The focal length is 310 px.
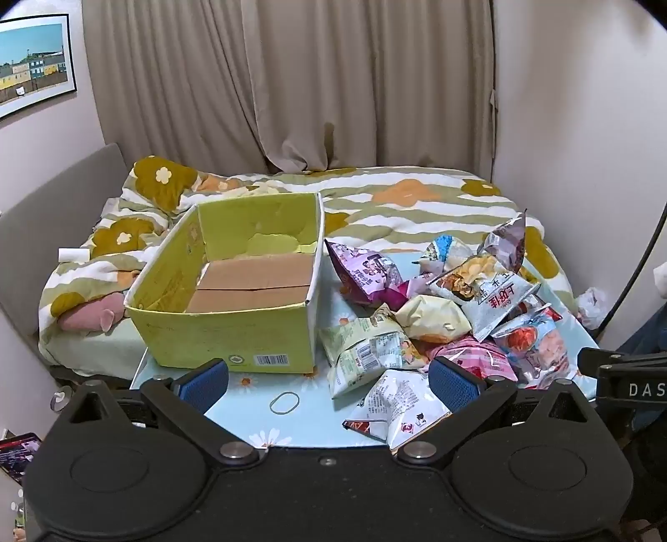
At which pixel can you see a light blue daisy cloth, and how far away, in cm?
(250, 400), 37.6 cm

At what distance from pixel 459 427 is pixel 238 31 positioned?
1.66 meters

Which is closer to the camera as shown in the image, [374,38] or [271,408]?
[271,408]

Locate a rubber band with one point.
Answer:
(284, 403)

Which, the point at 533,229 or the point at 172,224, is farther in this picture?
the point at 172,224

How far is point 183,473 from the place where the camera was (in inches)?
1.90

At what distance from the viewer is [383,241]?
0.97m

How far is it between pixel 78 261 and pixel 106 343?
1.162 ft

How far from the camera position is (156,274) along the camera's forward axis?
1.372ft

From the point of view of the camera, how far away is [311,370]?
0.39 meters

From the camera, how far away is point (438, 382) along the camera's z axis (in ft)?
0.42

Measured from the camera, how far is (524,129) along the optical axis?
1089 millimetres

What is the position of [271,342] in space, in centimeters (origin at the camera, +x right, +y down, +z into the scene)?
(-6.7, 6.1, 35.4)

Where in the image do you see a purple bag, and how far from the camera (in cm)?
[367,271], 44.5 cm

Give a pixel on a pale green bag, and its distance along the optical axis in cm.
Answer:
(367, 355), 35.1 cm

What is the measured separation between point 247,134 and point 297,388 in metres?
1.46

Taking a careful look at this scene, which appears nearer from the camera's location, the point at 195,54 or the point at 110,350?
the point at 110,350

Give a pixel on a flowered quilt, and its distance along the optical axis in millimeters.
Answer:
(396, 200), 1164 millimeters

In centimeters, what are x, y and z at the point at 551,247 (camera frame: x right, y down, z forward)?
(93.9, -17.6, 105.9)

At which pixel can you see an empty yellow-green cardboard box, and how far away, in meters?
[234, 317], 0.325 meters

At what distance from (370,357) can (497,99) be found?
5.329 feet

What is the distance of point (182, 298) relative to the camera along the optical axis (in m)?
0.49

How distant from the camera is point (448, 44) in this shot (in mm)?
1100
